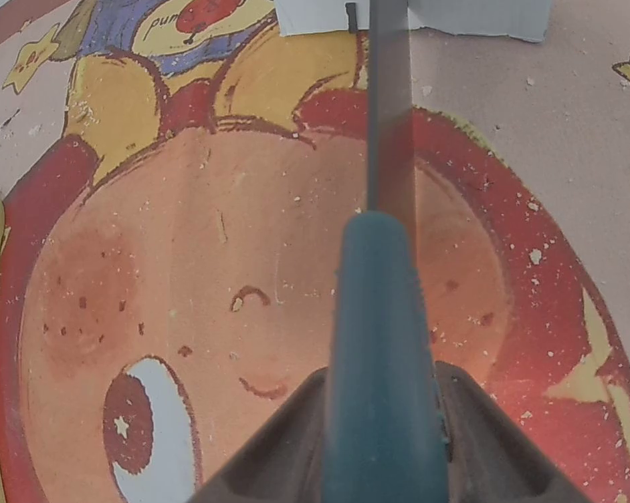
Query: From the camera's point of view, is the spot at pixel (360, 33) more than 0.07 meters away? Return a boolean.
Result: true
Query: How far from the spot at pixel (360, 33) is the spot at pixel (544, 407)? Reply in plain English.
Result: The direct distance between the spot at pixel (544, 407) and the spot at pixel (360, 33) works out to 0.157 meters.
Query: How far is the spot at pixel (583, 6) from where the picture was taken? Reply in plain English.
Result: The distance from the camera to the spot at pixel (583, 6) is 0.101 meters.
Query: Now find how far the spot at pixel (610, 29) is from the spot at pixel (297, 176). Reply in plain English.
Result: The direct distance between the spot at pixel (297, 176) and the spot at pixel (610, 29) works out to 0.153 meters.
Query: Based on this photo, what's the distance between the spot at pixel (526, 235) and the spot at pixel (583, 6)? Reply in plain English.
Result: Measured point to point, the spot at pixel (526, 235) and the spot at pixel (583, 6) are 0.119 meters apart.
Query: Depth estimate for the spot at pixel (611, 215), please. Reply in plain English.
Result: Measured from the camera, the spot at pixel (611, 215) is 0.089 meters away.
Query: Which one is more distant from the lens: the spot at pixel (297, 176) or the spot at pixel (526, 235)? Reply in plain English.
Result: Of the spot at pixel (297, 176) and the spot at pixel (526, 235), the more distant from the viewpoint is the spot at pixel (297, 176).
